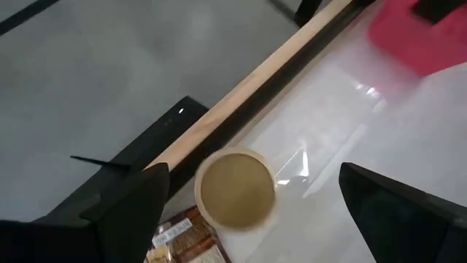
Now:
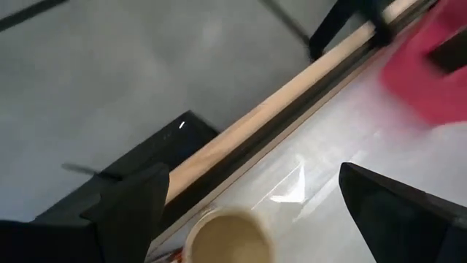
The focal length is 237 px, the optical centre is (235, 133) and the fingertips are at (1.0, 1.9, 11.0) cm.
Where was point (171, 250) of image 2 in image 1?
[183, 210]
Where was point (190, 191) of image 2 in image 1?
[192, 156]
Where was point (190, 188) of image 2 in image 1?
[192, 154]
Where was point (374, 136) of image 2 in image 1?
[368, 94]
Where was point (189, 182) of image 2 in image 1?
[191, 148]
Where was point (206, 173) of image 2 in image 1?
[206, 139]
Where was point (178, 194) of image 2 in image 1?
[182, 160]
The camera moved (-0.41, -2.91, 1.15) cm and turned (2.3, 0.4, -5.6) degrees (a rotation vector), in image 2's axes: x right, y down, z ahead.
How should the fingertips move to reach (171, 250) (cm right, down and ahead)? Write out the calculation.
Match in image 1: (183, 210)
Lens distortion: small
Without the rotation = (183, 210) rotated by (-2.3, -0.4, 5.6) degrees = (173, 215)
Shift in y = 215 - 250 = -35 px
Pixels from centre = 215 - 133 = 82 px
Depth = (focal length × move down - pixels from centre × move ahead) / shift = (237 × (-2.91) - 82 × 1.15) / (-35) = (-689.67 - 94.3) / (-35) = -783.97 / (-35) = 22.4 cm
Right of the camera = (x - centre x) × depth / focal length = (171 - 235) × 22.4 / 237 = -6.0 cm
Down from the camera = (y - centre y) × depth / focal length = (250 - 133) × 22.4 / 237 = 11.1 cm
From the fingertips = (right, down, depth) - fingertips = (-6.0, 11.1, 22.4) - (1.0, 1.9, 11.0) = (-7.0, 9.2, 11.4) cm
Between the fingers? no
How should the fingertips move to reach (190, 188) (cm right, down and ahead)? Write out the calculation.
Match in image 1: (192, 154)
Lens distortion: small
Without the rotation = (192, 154) rotated by (-2.3, -0.4, 5.6) degrees = (188, 159)
Shift in y = 159 - 188 = -29 px
Pixels from centre = 159 - 133 = 26 px
Depth = (focal length × move down - pixels from centre × move ahead) / shift = (237 × (-2.91) - 26 × 1.15) / (-29) = (-689.67 - 29.9) / (-29) = -719.57 / (-29) = 24.8 cm
Right of the camera = (x - centre x) × depth / focal length = (190 - 235) × 24.8 / 237 = -4.7 cm
Down from the camera = (y - centre y) × depth / focal length = (188 - 133) × 24.8 / 237 = 5.8 cm
From the fingertips = (right, down, depth) - fingertips = (-4.7, 5.8, 24.8) - (1.0, 1.9, 11.0) = (-5.7, 3.9, 13.8) cm
Between the fingers? no
